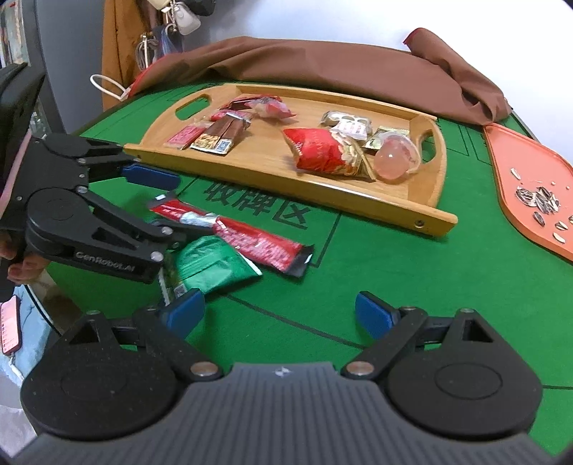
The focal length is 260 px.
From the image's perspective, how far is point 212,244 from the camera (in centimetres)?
17.7

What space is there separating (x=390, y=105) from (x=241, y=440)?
1.406ft

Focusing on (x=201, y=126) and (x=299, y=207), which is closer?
(x=299, y=207)

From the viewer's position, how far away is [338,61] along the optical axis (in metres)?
0.456

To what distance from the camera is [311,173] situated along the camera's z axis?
251 mm

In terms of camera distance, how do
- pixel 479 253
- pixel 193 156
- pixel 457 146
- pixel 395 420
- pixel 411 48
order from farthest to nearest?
pixel 411 48
pixel 457 146
pixel 193 156
pixel 479 253
pixel 395 420

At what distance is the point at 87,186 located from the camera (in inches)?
5.33

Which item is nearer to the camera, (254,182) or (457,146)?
(254,182)

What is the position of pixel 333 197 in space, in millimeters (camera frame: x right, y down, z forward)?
(42, -25, 218)

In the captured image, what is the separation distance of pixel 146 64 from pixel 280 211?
97.5cm

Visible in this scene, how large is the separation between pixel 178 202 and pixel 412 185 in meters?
0.218

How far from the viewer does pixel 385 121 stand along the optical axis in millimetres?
348

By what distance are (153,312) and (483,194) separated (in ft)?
1.102

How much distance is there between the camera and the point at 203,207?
0.240 meters

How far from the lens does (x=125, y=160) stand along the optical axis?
0.627ft

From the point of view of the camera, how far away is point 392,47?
73.8 cm

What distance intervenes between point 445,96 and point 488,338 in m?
0.509

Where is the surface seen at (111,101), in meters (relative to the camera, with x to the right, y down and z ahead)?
(-0.694, -0.512, 0.830)

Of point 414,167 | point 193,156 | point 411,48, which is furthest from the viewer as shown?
point 411,48

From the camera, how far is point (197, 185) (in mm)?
263

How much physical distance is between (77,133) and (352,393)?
62.7 cm

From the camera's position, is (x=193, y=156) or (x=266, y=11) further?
(x=266, y=11)

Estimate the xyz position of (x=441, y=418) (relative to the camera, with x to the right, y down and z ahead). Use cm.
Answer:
(3.1, 3.7, 3.5)
